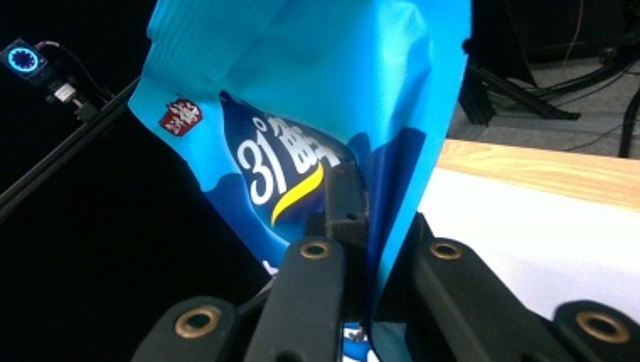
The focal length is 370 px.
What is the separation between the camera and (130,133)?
0.978m

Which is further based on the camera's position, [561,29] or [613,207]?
[561,29]

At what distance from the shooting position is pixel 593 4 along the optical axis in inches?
48.25

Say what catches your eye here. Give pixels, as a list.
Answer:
- blue bag (320, 76)

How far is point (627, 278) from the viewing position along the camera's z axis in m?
0.308

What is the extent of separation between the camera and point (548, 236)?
37.6 centimetres

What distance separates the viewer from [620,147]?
110.4 centimetres

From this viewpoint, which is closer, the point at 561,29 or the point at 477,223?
the point at 477,223

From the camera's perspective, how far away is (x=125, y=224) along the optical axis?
3.309ft

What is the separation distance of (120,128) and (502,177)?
92.0 cm

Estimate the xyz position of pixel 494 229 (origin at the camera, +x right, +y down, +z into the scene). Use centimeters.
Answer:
(20.2, 5.7, 42.2)

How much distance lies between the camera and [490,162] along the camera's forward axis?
1.726 feet

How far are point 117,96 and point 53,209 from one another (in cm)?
33.0

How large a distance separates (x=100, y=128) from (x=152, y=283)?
0.457 metres

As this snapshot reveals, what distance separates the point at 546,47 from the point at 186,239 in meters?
1.493

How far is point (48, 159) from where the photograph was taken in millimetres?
912

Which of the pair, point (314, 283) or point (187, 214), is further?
point (187, 214)

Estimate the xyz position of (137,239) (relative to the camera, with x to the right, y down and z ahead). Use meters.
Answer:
(-0.511, 0.165, 1.028)
